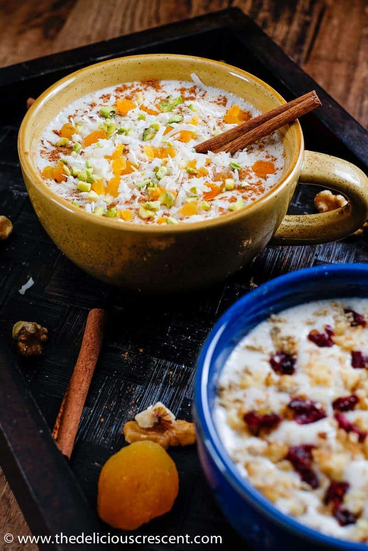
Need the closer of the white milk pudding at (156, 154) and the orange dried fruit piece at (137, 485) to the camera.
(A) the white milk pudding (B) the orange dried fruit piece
B

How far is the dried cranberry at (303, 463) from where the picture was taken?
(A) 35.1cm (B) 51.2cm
A

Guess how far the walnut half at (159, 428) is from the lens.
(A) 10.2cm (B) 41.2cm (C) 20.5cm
B

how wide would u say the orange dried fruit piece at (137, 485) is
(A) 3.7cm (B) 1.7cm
A

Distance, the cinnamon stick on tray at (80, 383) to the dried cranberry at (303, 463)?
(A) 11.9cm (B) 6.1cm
A

